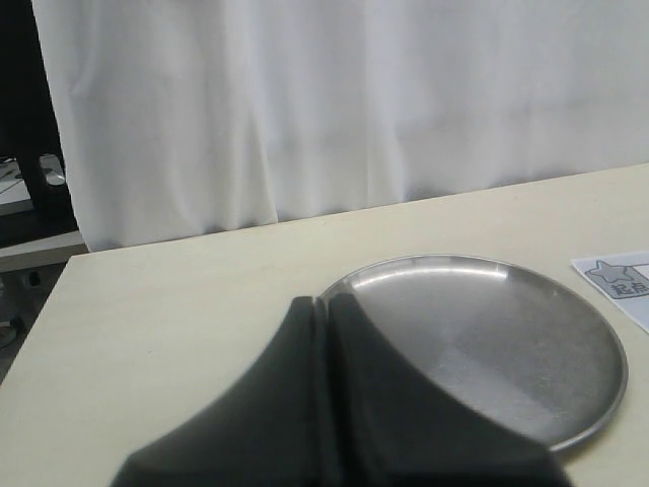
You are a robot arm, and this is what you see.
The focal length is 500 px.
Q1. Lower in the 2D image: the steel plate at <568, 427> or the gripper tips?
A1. The steel plate at <568, 427> is lower in the 2D image.

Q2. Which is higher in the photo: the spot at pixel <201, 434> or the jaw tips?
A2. In the photo, the jaw tips appear higher than the spot at pixel <201, 434>.

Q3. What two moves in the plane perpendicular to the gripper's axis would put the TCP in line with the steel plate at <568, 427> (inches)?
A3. Roughly 6.3 inches to the right and 6.8 inches down.

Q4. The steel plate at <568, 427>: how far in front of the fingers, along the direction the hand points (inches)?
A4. Around 6.5 inches to go.

